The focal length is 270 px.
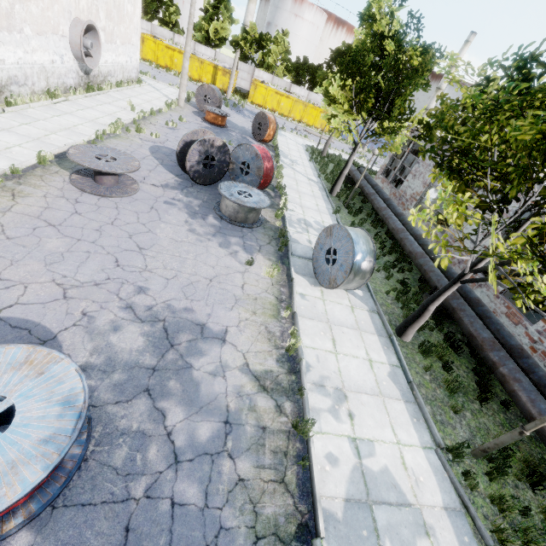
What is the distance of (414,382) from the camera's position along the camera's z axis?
23.5 feet

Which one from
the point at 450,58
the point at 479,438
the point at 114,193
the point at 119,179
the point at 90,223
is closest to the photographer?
the point at 450,58

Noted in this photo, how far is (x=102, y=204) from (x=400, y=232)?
1188cm

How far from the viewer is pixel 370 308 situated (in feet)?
29.6

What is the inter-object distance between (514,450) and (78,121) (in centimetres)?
1976

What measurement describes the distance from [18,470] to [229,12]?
52150mm

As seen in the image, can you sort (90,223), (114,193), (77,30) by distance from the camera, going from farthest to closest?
1. (77,30)
2. (114,193)
3. (90,223)

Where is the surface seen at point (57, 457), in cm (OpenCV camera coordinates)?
(-244, 209, 310)

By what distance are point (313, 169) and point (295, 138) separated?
947 cm

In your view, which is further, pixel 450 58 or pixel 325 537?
pixel 450 58

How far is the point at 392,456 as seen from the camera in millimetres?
5395

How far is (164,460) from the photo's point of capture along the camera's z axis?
4137mm

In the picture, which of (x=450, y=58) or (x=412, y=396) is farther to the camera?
(x=412, y=396)

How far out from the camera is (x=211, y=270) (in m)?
7.84

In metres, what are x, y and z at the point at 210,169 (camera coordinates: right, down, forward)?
(-2.70, -4.46, 11.73)

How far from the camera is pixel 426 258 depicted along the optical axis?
10.8 m

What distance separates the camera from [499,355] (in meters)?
7.25

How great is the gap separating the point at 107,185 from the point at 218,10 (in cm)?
4276

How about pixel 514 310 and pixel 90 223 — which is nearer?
pixel 90 223

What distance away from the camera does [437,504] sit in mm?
4984

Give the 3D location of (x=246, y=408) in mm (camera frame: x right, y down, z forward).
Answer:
(-492, 2558, 5164)

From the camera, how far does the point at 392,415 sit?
20.1 feet

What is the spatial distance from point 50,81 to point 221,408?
18291mm
